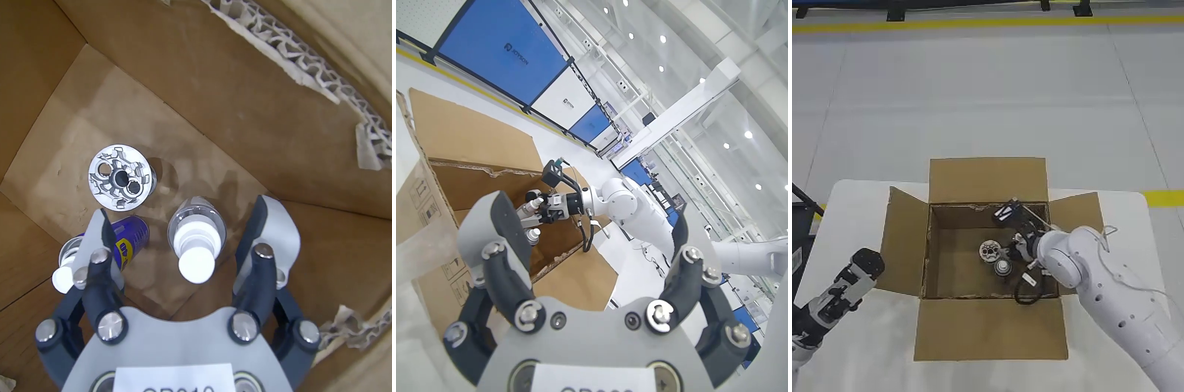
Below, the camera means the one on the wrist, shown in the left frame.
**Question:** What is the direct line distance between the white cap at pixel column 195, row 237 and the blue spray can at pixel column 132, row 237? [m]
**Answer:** Just about 0.106m.

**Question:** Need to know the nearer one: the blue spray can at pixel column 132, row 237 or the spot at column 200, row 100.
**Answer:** The nearer one is the spot at column 200, row 100.

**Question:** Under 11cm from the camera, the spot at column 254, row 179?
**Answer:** No

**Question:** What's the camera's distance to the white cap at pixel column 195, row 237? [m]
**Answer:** Around 0.091m.

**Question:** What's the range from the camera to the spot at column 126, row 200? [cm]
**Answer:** It's 16.3cm away.

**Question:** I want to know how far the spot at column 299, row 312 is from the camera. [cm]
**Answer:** The spot at column 299, row 312 sits about 7.6cm away.

